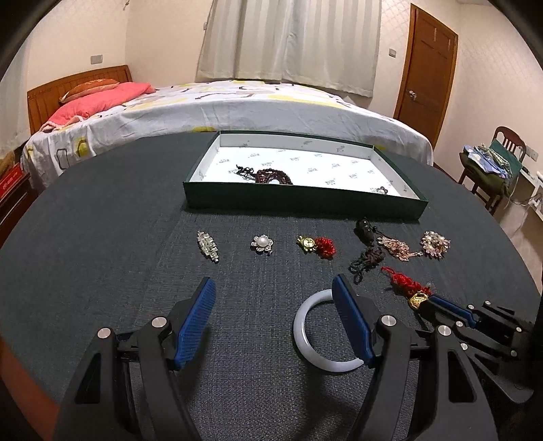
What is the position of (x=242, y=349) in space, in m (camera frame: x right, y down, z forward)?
(-0.022, 0.085, 0.126)

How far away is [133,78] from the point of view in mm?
1365

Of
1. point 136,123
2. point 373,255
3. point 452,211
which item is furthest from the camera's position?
point 136,123

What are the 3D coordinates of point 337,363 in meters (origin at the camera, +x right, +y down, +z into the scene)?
(0.043, 0.091, 0.113)

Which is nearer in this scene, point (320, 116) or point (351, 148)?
point (351, 148)

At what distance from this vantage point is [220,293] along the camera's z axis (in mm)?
159

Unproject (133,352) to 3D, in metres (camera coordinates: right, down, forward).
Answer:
(-0.055, 0.049, 0.056)

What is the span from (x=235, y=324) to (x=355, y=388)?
0.333ft

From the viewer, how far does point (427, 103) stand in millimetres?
1581

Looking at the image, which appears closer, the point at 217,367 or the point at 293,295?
the point at 217,367

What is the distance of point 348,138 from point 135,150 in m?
0.612

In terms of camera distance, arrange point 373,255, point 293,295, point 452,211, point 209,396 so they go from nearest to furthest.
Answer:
point 209,396, point 293,295, point 373,255, point 452,211

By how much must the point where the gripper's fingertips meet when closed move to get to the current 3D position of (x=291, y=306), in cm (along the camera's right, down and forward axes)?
(1.4, 2.8, 2.5)

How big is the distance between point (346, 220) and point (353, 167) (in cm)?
17.5

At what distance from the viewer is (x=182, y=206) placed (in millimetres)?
238

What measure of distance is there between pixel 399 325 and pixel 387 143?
2.311ft

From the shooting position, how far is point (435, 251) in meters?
0.207

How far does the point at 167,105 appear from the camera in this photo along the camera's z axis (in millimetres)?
525

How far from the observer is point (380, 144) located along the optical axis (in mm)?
596

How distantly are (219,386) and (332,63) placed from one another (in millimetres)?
2124

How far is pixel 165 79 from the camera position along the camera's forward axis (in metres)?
1.464

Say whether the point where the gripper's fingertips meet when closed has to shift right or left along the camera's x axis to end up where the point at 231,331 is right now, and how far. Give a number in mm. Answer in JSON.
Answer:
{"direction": "left", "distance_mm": 30}

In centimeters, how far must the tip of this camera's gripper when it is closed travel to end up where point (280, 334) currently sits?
4.4

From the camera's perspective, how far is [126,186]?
27.0 cm

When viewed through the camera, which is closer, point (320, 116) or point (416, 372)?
point (416, 372)

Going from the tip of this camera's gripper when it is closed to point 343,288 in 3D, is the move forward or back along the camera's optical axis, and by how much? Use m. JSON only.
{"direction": "back", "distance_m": 0.031}

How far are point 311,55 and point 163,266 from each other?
200.6 centimetres
